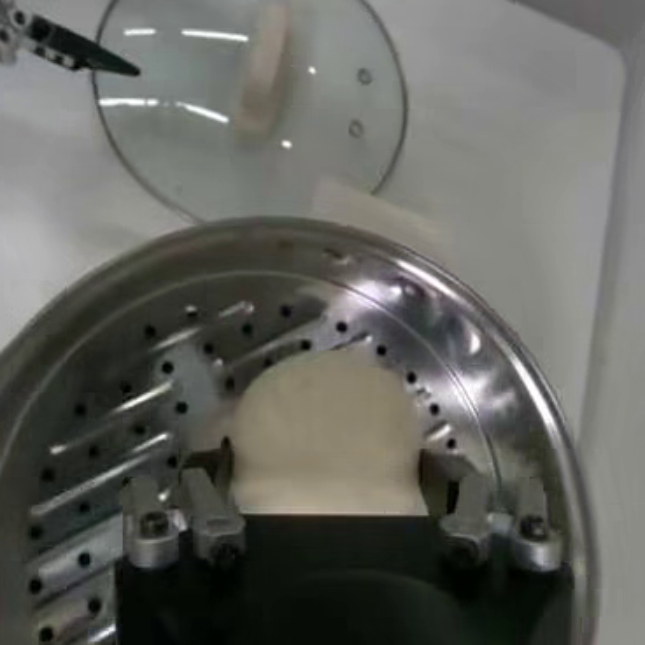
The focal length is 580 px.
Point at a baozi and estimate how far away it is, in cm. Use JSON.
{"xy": [316, 433], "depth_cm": 22.8}
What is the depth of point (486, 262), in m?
0.53
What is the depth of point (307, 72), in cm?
52.8
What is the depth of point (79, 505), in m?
0.29
